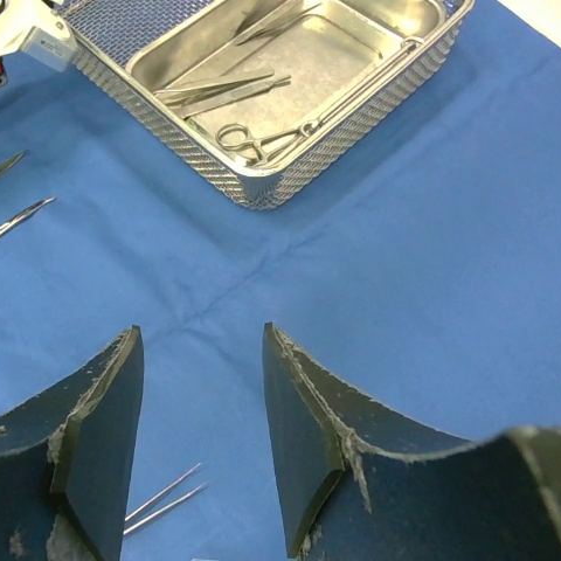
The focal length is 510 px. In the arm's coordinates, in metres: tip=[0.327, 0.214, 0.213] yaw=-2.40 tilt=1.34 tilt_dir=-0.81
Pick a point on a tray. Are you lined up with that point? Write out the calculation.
Tray: at (355, 49)
Spot straight below the gripper: (223, 440)
Gap right in the image ≈ 0.124 m
Gap up in the image ≈ 0.335 m
Image right, in the arm's axes = (cos(yaw), sin(yaw)) = (cos(-2.40), sin(-2.40)) = (-0.737, -0.675)
Image up, in the arm's axes = (-sin(yaw), cos(yaw)) = (0.675, -0.737)
Move = gap right × image right + gap up × image up = 0.124 × (-0.737, -0.675) + 0.335 × (0.675, -0.737) = (0.135, -0.331) m
Goal = tip + move = (0.327, 0.214) + (0.135, -0.331) = (0.462, -0.117) m
Length of the move = √(0.135² + (-0.331)²) = 0.357 m
Lined up (within 0.02 m)? 0.357 ≥ 0.02, so no
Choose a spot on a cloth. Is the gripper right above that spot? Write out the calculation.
Cloth: at (479, 271)
Spot straight below the gripper: (223, 440)
Gap right in the image ≈ 0.184 m
Gap up in the image ≈ 0.114 m
Image right, in the arm's axes = (cos(yaw), sin(yaw)) = (cos(-2.40), sin(-2.40)) = (-0.737, -0.675)
Image up, in the arm's axes = (-sin(yaw), cos(yaw)) = (0.675, -0.737)
Move = gap right × image right + gap up × image up = 0.184 × (-0.737, -0.675) + 0.114 × (0.675, -0.737) = (-0.059, -0.208) m
Goal = tip + move = (0.327, 0.214) + (-0.059, -0.208) = (0.268, 0.006) m
Length of the move = √((-0.059)² + (-0.208)²) = 0.216 m
Lined up (within 0.02 m)? 0.216 ≥ 0.02, so no
